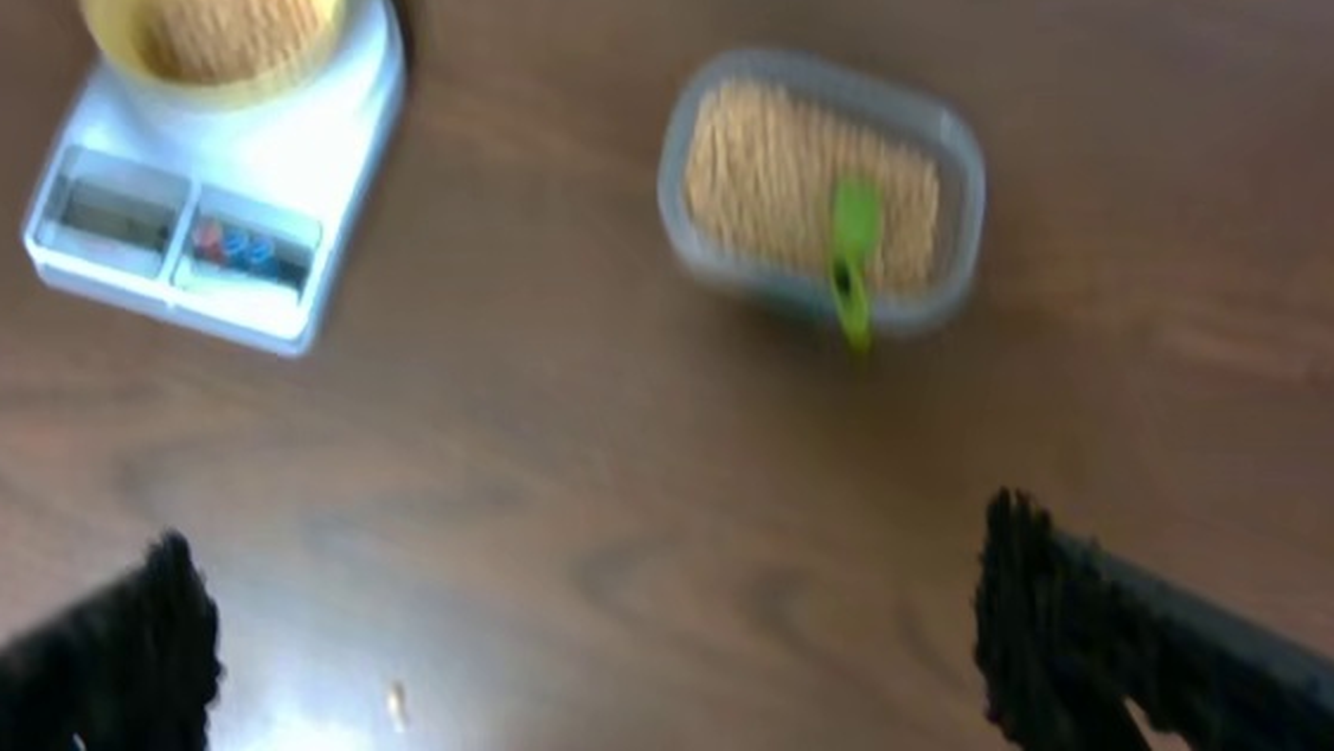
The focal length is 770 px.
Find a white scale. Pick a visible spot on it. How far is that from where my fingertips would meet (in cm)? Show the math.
Where the fingertips would meet: pixel (571, 602), depth ≈ 9.5 cm
White scale: pixel (178, 183), depth ≈ 39.9 cm
Ahead = object depth - fingertip depth = 39.9 - 9.5 = 30.4 cm
Right of the fingertips ≈ -20.6 cm
Down from the fingertips ≈ -10.6 cm
Straight-line distance = sqrt(ahead^2 + right^2 + down^2) = sqrt(30.4^2 + (-20.6)^2 + (-10.6)^2) = 38.2 cm
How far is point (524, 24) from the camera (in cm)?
46.3
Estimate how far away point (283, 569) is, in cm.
38.2
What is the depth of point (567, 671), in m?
0.383
